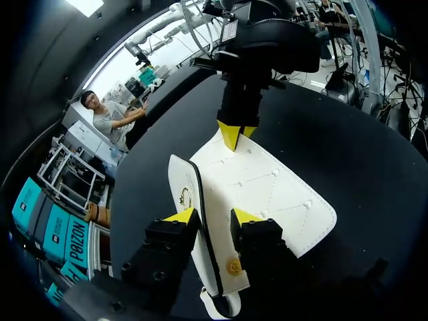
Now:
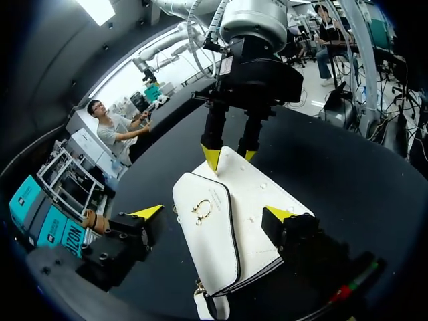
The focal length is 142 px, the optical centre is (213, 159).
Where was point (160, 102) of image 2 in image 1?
[155, 85]
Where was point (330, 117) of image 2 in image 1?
[332, 97]
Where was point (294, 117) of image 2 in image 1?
[302, 92]
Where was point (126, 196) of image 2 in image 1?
[124, 185]
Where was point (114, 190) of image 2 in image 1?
[113, 179]
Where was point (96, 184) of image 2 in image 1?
[97, 175]
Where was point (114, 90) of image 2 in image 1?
[108, 78]
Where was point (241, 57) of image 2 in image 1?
[248, 20]
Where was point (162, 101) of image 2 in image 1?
[157, 84]
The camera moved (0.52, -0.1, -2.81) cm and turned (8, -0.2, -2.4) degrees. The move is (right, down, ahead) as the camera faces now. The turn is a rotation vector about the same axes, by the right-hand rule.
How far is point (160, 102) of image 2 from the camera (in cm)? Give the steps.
Match in image 1: (155, 85)
Lens distortion: too large to triangulate
Depth: about 178.9 cm
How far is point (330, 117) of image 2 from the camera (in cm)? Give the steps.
Match in image 1: (332, 97)
Lens distortion: too large to triangulate
Depth: about 70.2 cm
